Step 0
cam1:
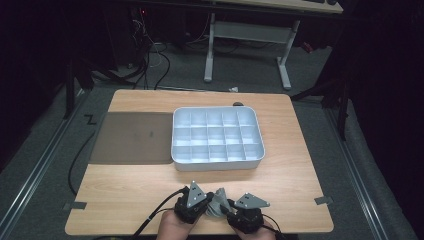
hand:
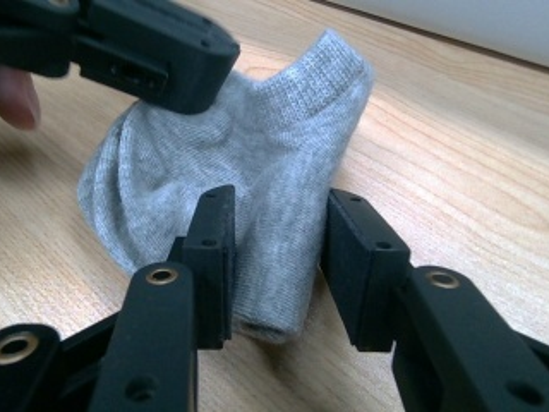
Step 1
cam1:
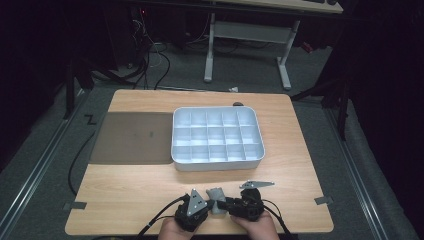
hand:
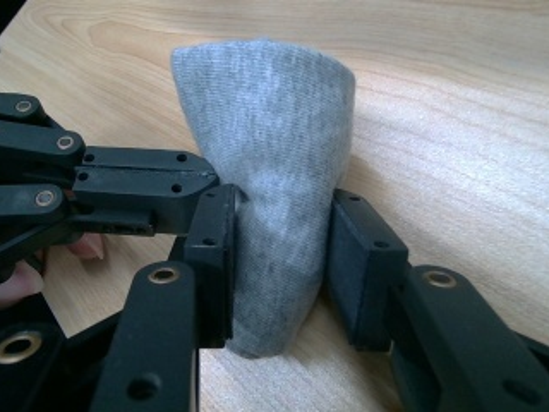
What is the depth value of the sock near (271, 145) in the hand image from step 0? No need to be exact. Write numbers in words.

Nine centimetres.

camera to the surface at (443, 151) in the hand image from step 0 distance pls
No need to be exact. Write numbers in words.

Fourteen centimetres.

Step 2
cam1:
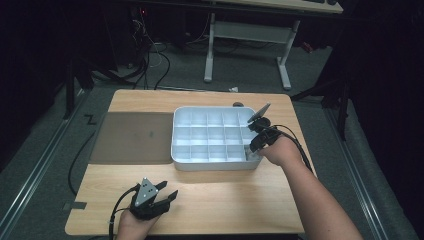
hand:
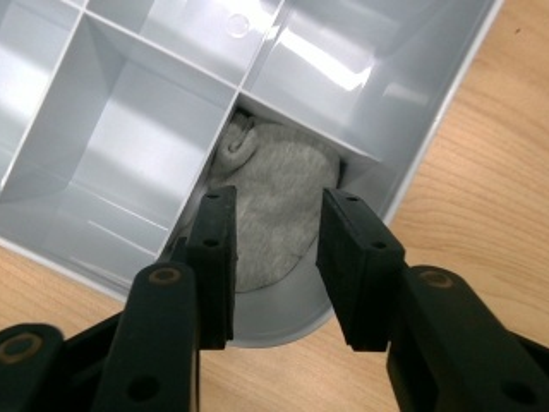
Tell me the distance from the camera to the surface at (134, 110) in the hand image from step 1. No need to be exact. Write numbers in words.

Twenty centimetres.

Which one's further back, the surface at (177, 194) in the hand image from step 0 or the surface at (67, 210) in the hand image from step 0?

The surface at (67, 210) in the hand image from step 0.

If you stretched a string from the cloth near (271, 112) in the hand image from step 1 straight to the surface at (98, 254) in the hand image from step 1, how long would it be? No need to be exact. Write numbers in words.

Eleven centimetres.

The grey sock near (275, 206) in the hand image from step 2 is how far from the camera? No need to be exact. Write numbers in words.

Sixteen centimetres.

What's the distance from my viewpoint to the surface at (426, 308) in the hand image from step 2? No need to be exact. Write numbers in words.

Six centimetres.

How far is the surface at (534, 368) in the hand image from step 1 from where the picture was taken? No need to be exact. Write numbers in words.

Five centimetres.

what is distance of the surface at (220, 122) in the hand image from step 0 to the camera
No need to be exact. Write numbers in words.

Ten centimetres.

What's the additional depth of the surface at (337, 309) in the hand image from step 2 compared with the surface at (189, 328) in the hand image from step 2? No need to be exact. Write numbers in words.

Three centimetres.

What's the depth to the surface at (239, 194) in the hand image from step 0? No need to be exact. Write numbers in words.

Ten centimetres.

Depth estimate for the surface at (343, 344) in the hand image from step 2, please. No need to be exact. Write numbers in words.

Twenty-one centimetres.

